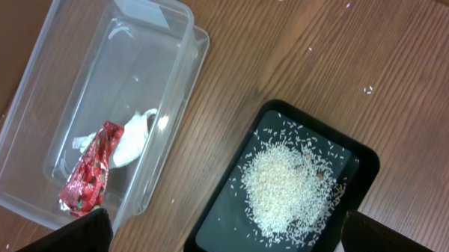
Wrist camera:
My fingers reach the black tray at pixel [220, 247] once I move 0.010 meters to the left, 0.252 meters down and 0.201 meters forward.
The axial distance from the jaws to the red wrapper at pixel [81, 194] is 0.189 meters.
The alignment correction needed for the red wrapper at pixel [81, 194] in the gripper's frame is 0.196 meters to the left and 0.139 meters down.
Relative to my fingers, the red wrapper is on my left.
